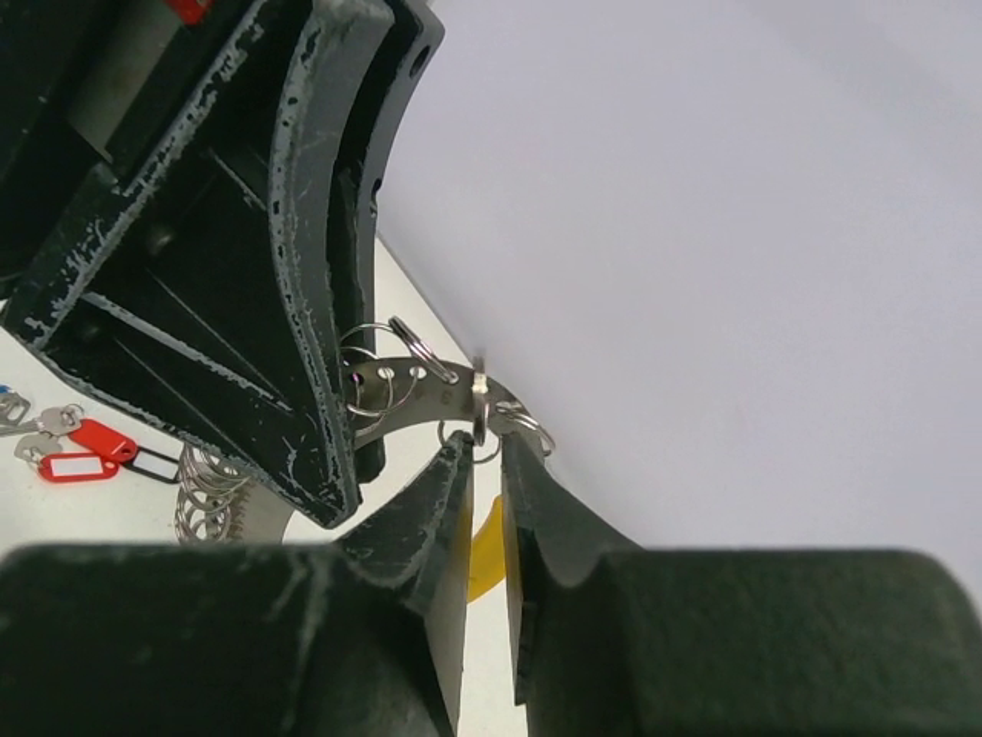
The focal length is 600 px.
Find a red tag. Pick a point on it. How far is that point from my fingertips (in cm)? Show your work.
Where the fingertips would meet: at (487, 443), depth ≈ 14.9 cm
Red tag: at (94, 436), depth ≈ 43.2 cm
Ahead = object depth - fingertip depth = 43.2 - 14.9 = 28.3 cm
Right of the fingertips ≈ -29.0 cm
Down from the fingertips ≈ 2.9 cm
Total distance = √(ahead² + right² + down²) = √(28.3² + (-29.0)² + 2.9²) = 40.6 cm
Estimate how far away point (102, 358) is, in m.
0.13
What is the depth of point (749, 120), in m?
0.61
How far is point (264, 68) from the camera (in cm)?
9.6
